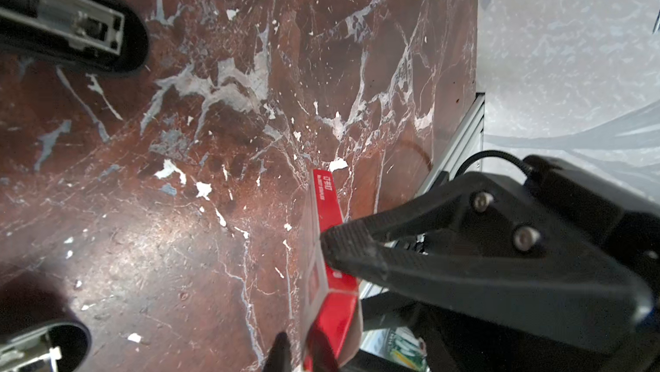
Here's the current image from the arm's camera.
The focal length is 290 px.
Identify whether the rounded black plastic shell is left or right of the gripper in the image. Left, no doubt.
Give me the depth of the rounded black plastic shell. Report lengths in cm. Roughly 8.8 centimetres.
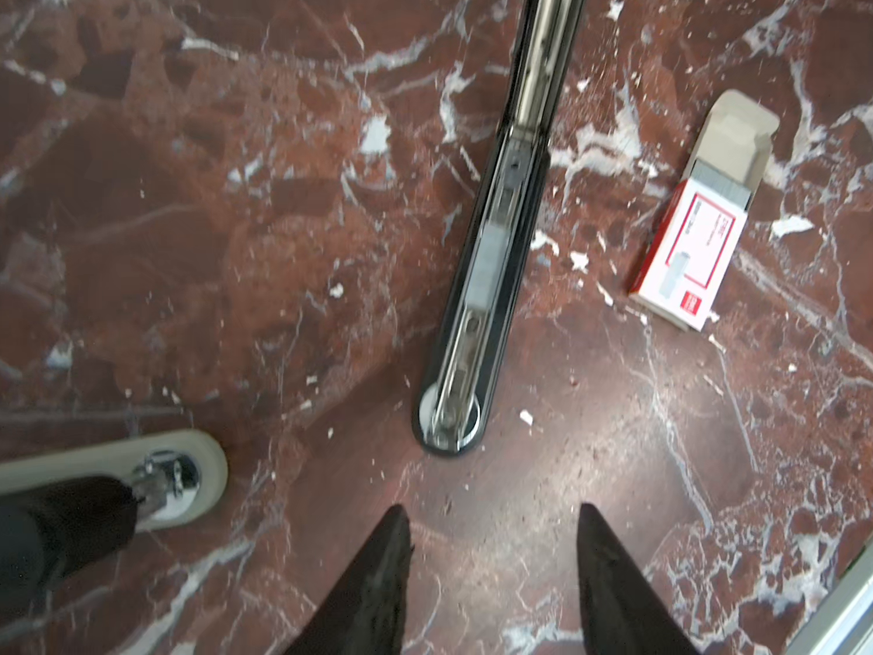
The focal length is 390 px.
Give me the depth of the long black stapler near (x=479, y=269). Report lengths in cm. Roughly 17.3 centimetres.
